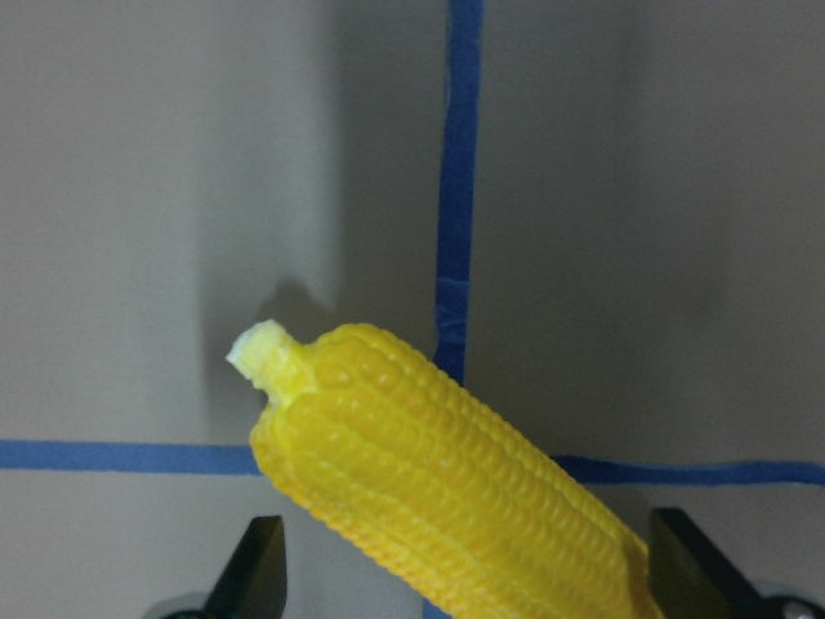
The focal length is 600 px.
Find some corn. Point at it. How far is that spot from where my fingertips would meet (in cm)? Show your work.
Where the fingertips would meet: pixel (462, 526), depth ≈ 16.0 cm
Corn: pixel (368, 435), depth ≈ 14.3 cm
Forward = object depth - fingertip depth = 14.3 - 16.0 = -1.7 cm
Right of the fingertips ≈ -2.4 cm
Down from the fingertips ≈ -2.8 cm
Total distance = √(forward² + right² + down²) = √((-1.7)² + (-2.4)² + (-2.8)²) = 4.1 cm
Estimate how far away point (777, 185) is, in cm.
17.9
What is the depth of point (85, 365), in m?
0.185
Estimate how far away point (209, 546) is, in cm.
19.8
